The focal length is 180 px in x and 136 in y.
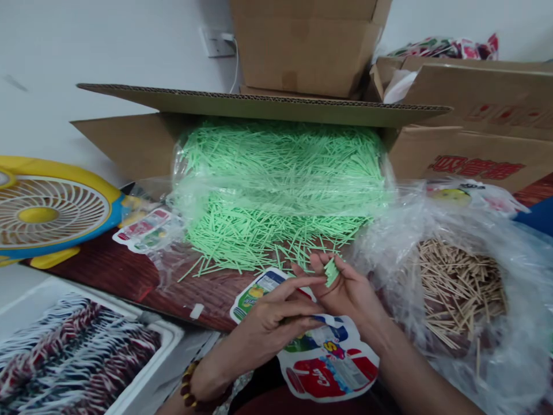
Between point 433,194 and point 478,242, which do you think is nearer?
point 478,242

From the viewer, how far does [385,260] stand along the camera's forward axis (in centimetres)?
35.1

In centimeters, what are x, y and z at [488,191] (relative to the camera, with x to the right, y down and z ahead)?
(59.1, -6.0, 43.1)

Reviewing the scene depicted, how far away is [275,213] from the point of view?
0.42m

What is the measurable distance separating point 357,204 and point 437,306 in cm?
32.0

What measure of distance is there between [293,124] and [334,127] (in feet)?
0.38

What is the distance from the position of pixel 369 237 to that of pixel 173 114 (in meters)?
0.56

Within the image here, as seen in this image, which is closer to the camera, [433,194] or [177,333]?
[177,333]

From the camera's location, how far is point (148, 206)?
56.6 cm

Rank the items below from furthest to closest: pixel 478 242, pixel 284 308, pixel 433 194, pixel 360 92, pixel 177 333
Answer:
pixel 360 92
pixel 433 194
pixel 177 333
pixel 478 242
pixel 284 308

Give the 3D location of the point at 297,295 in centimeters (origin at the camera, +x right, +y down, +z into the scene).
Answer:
(3.2, 16.6, 25.3)

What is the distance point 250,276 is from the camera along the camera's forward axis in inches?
15.97

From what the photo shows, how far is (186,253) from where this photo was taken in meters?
0.43

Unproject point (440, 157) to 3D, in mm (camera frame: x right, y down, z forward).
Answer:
(485, -195, 477)

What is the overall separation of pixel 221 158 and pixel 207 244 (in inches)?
11.09

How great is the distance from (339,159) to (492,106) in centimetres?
34.6

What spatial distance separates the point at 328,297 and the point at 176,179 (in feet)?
1.53

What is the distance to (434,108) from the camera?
0.20m

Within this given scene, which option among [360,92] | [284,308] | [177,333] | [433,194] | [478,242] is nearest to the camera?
[284,308]

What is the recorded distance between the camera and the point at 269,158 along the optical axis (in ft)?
1.48

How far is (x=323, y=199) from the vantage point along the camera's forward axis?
400 millimetres

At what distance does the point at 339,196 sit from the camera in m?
0.40

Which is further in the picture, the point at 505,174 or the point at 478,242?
the point at 505,174
